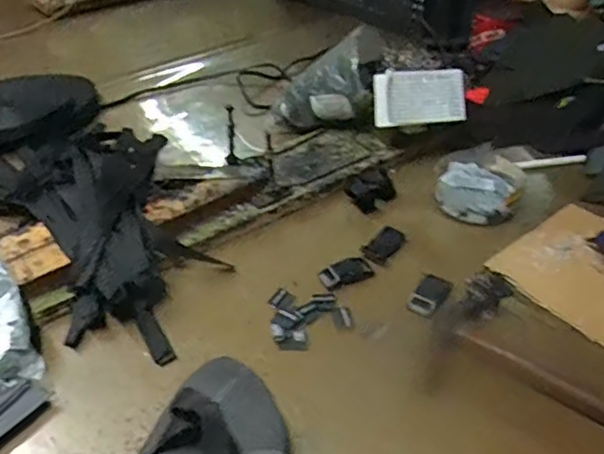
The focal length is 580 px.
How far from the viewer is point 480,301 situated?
536 mm

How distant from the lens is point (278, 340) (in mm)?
514

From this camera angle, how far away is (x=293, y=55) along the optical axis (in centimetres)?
143.6

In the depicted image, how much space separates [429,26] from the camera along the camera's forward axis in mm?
1091

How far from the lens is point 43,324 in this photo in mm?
528

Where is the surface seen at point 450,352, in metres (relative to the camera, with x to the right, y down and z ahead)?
(0.127, 0.107, 0.492)

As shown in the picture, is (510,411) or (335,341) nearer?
(510,411)

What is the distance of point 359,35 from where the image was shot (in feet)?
2.423

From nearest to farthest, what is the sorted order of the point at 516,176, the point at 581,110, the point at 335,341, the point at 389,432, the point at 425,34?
the point at 389,432 < the point at 335,341 < the point at 516,176 < the point at 581,110 < the point at 425,34

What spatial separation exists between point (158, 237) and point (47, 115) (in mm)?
349

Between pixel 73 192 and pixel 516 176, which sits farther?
pixel 516 176

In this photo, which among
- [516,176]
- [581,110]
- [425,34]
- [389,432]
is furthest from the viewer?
[425,34]

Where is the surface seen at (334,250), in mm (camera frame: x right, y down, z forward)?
(34, 25, 613)

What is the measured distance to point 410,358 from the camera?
50.9 cm

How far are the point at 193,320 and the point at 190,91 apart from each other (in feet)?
1.536

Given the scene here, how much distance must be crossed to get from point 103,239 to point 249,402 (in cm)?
21.5

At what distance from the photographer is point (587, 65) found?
82.1 centimetres

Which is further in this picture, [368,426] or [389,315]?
[389,315]

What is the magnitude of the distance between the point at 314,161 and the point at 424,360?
30.7 centimetres

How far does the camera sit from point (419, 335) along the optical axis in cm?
52.3

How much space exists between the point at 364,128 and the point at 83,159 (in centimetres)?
34.7

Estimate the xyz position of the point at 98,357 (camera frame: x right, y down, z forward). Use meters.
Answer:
(-0.176, 0.113, 0.503)

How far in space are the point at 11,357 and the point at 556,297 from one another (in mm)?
488
